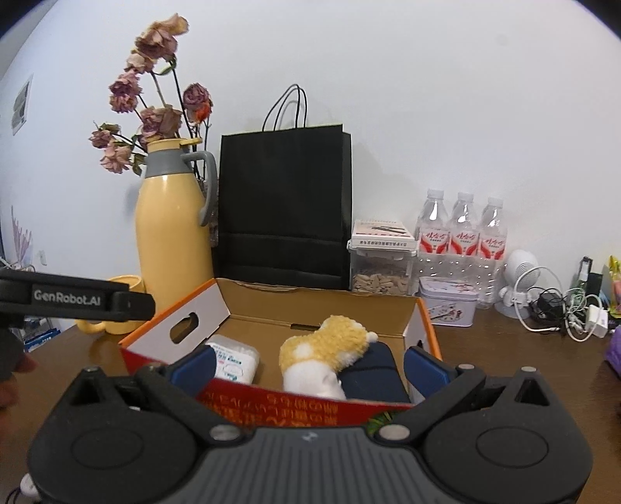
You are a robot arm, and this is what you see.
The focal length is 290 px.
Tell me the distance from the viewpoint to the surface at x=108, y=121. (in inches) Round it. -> Approximately 27 inches.
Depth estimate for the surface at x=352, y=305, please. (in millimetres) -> Approximately 421 millimetres.
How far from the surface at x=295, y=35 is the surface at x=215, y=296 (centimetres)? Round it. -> Approximately 59 centimetres.
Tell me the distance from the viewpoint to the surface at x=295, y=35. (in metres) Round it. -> Approximately 0.47 metres.
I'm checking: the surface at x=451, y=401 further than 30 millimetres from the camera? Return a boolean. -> True
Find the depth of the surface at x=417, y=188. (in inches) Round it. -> Approximately 21 inches.
